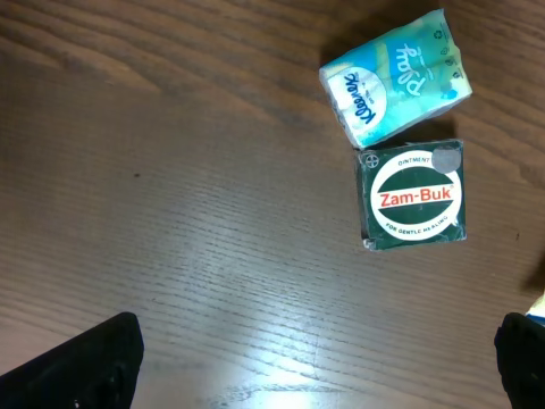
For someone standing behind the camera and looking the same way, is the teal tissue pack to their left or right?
Right
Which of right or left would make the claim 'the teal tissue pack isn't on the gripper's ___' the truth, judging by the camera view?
Left
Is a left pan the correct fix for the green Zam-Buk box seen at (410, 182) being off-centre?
No
